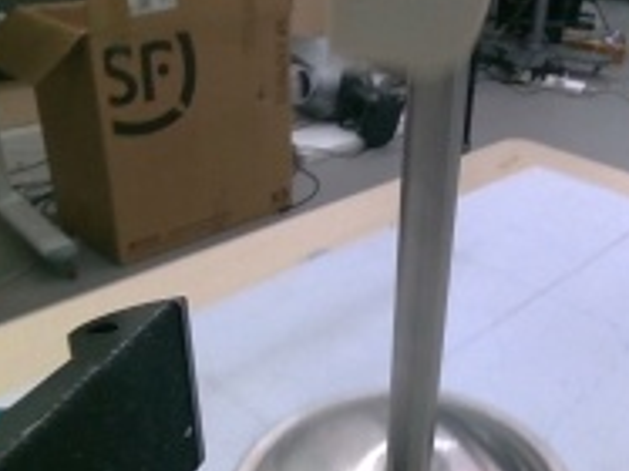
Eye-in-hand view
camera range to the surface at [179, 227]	1.9 meters.
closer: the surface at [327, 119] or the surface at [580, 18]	The surface at [327, 119].
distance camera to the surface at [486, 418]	0.3 meters.
